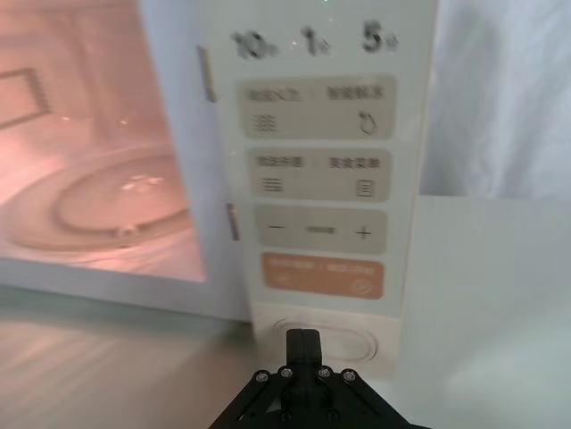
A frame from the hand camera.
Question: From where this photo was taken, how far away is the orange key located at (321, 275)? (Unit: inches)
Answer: It's 6.6 in away.

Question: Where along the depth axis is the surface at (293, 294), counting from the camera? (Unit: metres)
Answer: Close to 0.179 m.

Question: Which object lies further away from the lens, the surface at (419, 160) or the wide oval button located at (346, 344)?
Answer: The wide oval button located at (346, 344) is the farther one.

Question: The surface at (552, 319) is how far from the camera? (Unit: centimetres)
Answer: I'd estimate 24.4 cm.

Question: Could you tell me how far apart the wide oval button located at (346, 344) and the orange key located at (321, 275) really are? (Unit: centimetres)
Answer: ~4.9 cm

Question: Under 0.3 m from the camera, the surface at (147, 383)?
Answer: Yes

